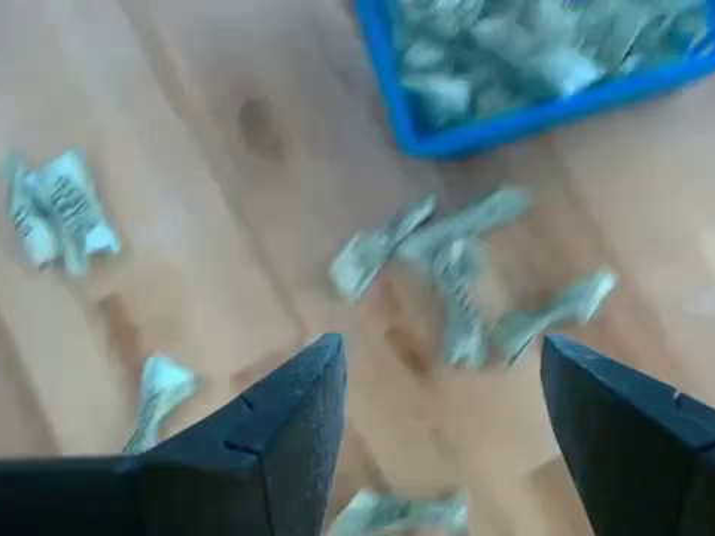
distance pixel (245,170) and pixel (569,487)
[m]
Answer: 0.210
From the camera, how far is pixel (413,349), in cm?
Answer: 22.0
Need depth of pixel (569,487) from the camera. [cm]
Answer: 20.3
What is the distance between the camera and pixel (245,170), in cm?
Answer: 24.1
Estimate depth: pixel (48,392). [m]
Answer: 0.247
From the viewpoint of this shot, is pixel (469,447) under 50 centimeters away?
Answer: Yes.
